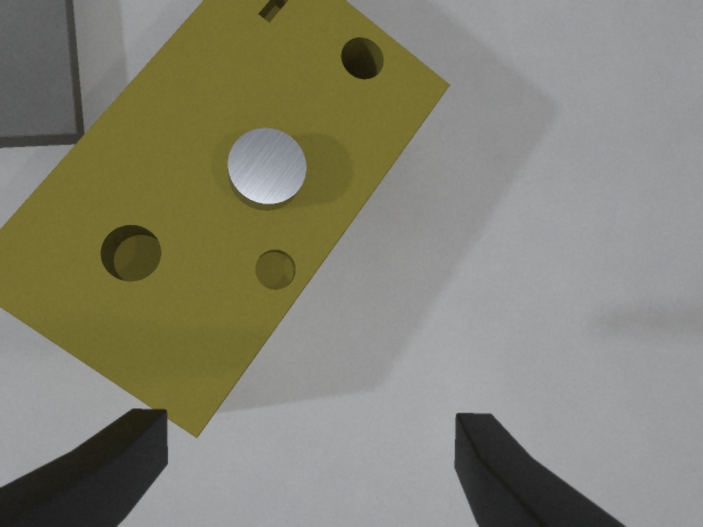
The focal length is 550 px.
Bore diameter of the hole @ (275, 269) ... 15 millimeters
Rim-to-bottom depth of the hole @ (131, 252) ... 24 millimeters
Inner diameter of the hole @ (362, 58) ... 18 millimeters
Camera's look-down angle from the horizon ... 76°
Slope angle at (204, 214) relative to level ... 0°
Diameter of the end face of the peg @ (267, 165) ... 28 millimeters
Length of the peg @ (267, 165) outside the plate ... 12 millimeters
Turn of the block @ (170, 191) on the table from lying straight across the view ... 55°
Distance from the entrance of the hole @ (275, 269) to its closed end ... 7 millimeters
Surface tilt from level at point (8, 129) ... 0°
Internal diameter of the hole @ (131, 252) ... 21 millimeters
